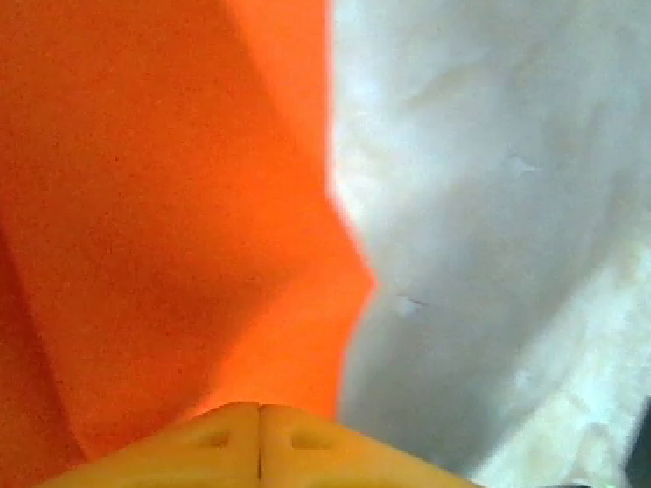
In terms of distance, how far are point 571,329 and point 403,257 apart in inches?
4.72

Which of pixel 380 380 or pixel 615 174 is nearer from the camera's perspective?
pixel 380 380

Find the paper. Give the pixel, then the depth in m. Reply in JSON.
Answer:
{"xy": [107, 149], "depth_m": 0.079}

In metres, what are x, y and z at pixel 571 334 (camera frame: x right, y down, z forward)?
(0.082, 0.030, 0.244)

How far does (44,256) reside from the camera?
0.256 ft

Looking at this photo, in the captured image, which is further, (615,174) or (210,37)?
(615,174)

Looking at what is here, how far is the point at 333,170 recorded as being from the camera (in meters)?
0.120

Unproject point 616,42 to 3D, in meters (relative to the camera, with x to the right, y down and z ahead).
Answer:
(0.087, -0.060, 0.210)

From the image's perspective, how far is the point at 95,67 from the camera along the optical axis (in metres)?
0.074

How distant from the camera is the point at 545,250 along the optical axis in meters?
0.206

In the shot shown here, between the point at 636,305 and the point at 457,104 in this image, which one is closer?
the point at 457,104

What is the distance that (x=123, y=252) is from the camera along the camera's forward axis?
8.5 cm

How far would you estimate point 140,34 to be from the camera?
7.8 cm

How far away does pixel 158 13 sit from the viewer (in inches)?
3.14

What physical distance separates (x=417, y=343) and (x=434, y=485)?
8.7 cm

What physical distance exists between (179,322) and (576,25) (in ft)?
0.465

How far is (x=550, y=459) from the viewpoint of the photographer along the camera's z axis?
0.854 ft

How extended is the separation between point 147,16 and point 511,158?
4.58 inches
